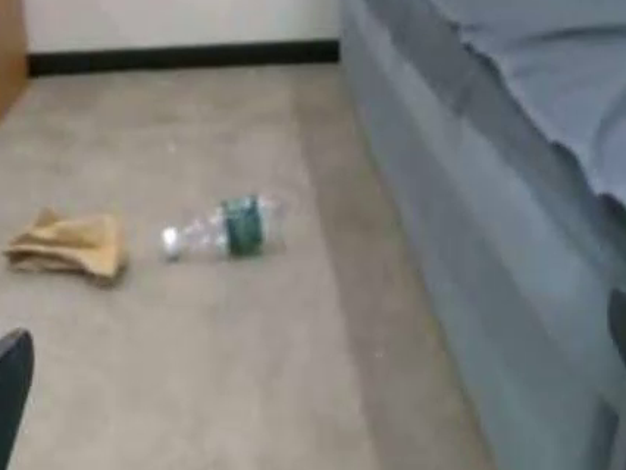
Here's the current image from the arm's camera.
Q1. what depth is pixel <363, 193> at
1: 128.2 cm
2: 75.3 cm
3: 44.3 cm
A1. 1

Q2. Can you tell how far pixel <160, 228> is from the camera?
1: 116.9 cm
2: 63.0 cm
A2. 1

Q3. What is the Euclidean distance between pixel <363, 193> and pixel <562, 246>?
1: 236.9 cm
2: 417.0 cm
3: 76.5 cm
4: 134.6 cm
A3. 3

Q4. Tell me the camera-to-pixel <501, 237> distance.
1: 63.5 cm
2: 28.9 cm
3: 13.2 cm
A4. 1

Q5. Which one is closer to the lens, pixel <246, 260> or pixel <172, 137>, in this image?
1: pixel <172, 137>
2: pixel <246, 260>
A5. 2

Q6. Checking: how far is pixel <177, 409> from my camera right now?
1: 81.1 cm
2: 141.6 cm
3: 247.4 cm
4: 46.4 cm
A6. 1

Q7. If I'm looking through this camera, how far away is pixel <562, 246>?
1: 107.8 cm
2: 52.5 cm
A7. 2

